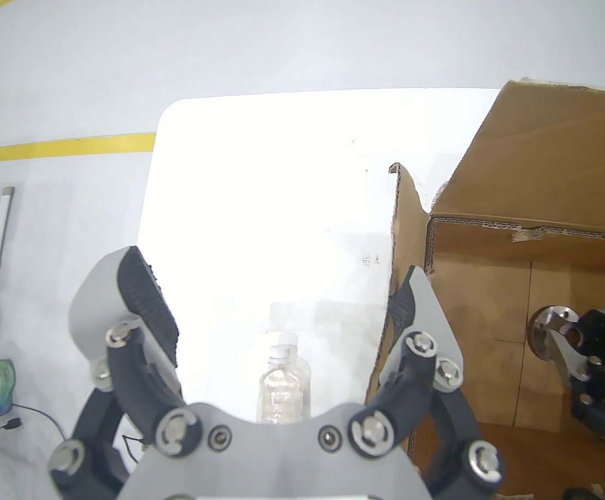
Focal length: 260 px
The camera depth at point x=12, y=69 is 1398 mm.
The range offset of point x=145, y=50 beyond point x=512, y=488 is 1058 mm.
The tabletop at x=267, y=183 is at a depth of 431 mm.
The camera sees point x=326, y=188 at a depth of 417 mm.
Along the camera's viewing axis, point x=1, y=153 is 1295 mm out.
